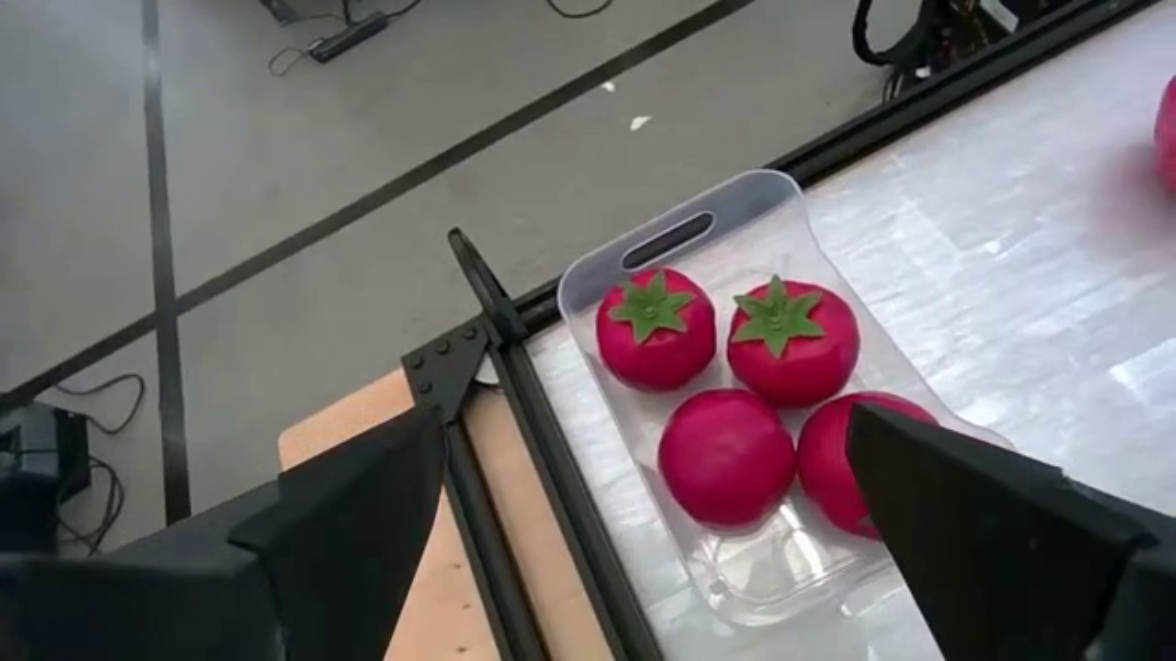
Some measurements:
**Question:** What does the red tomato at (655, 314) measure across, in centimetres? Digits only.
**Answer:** 6.3

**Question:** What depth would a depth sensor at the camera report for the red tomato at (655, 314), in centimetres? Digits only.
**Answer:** 30.7

